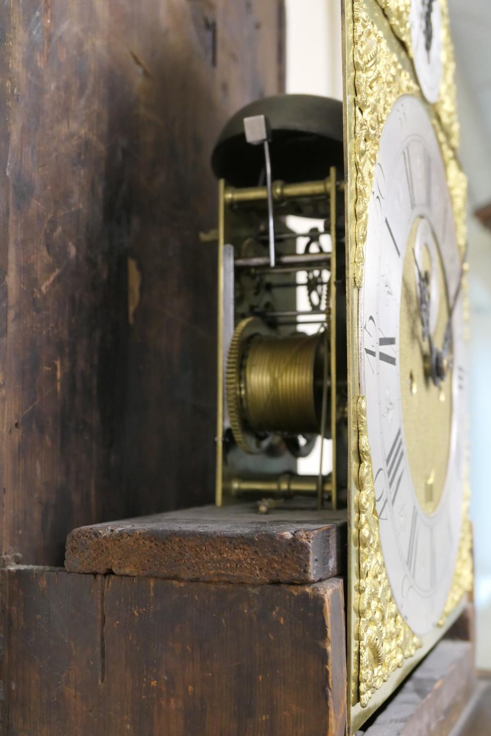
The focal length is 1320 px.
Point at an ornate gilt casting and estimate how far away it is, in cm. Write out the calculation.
Location: (375, 588)
Edge pixels: (360, 396), (367, 703)
Span in pixels = sqrt((367 - 360)^2 + (703 - 396)^2) = 307 px
Physical span: about 13.6 cm
Distance from the camera = focal length * physical span / span in pixels = 1320 * 13.6 / 307 = 58.5 cm
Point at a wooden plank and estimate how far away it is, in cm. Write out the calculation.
Location: (217, 544)
Edge pixels: (67, 547), (345, 542)
Span in pixels = sqrt((345 - 67)^2 + (547 - 542)^2) = 278 px
Physical span: about 11.8 cm
Distance from the camera = focal length * physical span / span in pixels = 1320 * 11.8 / 278 = 56.0 cm
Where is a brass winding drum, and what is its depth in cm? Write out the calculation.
Location: (274, 383)
Edge pixels: (262, 450), (280, 336)
Span in pixels = sqrt((280 - 262)^2 + (450 - 336)^2) = 115 px
Physical span: about 5.9 cm
Distance from the camera = focal length * physical span / span in pixels = 1320 * 5.9 / 115 = 67.7 cm
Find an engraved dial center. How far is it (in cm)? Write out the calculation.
Location: (414, 372)
Edge pixels: (419, 218), (427, 512)
Span in pixels = sqrt((427 - 419)^2 + (512 - 218)^2) = 294 px
Physical span: about 15.7 cm
Distance from the camera = focal length * physical span / span in pixels = 1320 * 15.7 / 294 = 70.5 cm
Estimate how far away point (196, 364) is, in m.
0.766
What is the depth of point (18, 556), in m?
0.591
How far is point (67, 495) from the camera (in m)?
0.626
